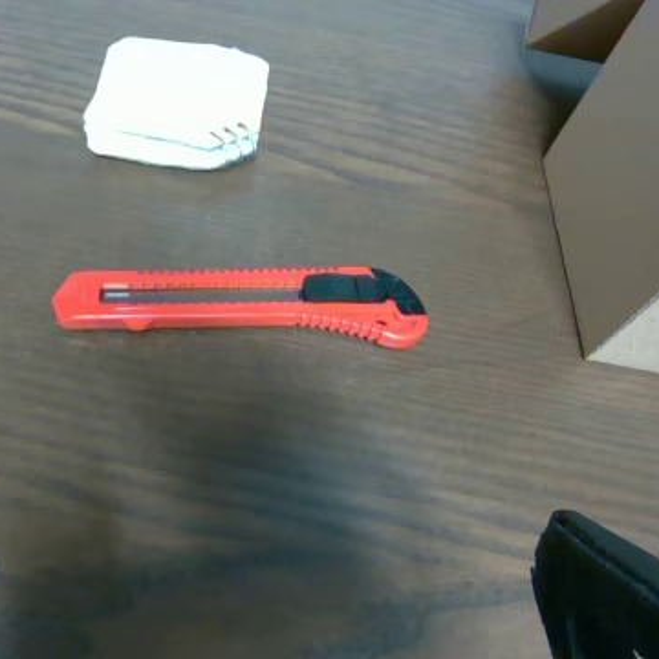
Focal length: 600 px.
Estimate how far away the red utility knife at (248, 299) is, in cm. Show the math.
Physical size ≈ 14.4 cm
Opposite edges: (59, 289), (423, 310)
Size in pixels = √((423 − 59)² + (310 − 289)²) = 365 px
Distance from the camera = focal length × physical size ÷ size in pixels = 600 × 14.4 ÷ 365 = 23.7 cm
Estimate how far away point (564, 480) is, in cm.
22.2
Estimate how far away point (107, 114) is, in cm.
26.8
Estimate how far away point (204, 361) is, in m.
0.228
